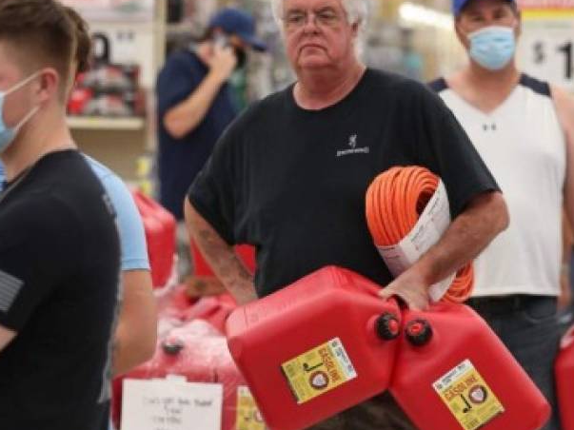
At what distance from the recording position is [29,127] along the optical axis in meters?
2.53

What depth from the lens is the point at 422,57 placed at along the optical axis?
17094 mm

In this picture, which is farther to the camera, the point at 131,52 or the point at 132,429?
the point at 131,52

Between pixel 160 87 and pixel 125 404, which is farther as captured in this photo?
pixel 160 87

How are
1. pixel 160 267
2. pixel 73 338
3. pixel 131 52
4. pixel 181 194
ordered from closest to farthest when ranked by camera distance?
pixel 73 338 → pixel 160 267 → pixel 181 194 → pixel 131 52

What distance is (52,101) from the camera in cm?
256

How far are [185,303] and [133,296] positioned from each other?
288cm

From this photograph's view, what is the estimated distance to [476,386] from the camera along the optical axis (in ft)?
10.8

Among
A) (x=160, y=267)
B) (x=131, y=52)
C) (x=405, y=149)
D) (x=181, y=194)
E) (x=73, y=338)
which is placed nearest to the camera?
(x=73, y=338)

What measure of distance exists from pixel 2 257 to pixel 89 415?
271mm

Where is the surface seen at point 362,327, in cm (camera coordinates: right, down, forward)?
(14, 21, 328)

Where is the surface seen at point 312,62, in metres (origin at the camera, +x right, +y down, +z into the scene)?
(0.05, -0.30, 3.52)

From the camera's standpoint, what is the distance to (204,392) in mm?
5042

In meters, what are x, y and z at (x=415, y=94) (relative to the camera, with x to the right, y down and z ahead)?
(0.26, -0.24, 3.53)

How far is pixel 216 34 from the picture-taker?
7.30 m

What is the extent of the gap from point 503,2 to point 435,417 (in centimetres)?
180

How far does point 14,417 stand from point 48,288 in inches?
7.3

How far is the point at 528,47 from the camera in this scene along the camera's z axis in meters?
8.32

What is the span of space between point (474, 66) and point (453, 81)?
4.1 inches

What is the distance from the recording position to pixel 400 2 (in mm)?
16057

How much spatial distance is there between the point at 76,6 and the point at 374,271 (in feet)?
17.0

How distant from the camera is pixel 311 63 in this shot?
3523 millimetres

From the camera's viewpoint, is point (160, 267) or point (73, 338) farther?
point (160, 267)
